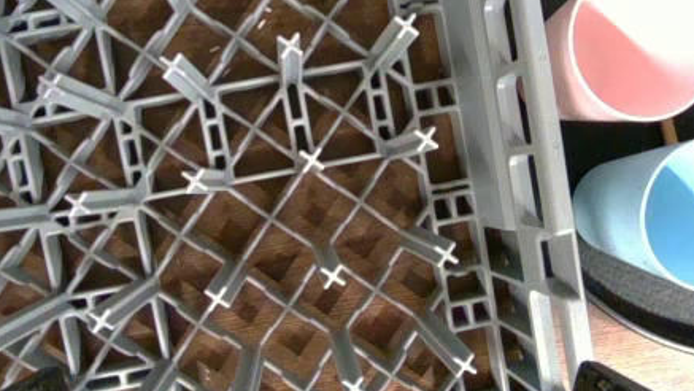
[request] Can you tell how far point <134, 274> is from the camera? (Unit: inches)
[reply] around 12.0 inches
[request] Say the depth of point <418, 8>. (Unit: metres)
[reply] around 0.316 metres
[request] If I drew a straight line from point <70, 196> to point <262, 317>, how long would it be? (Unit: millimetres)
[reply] around 136 millimetres
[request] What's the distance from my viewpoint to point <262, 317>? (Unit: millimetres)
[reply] around 319 millimetres
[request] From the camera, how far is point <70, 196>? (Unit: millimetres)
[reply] around 298 millimetres
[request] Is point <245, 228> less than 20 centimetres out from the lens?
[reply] no
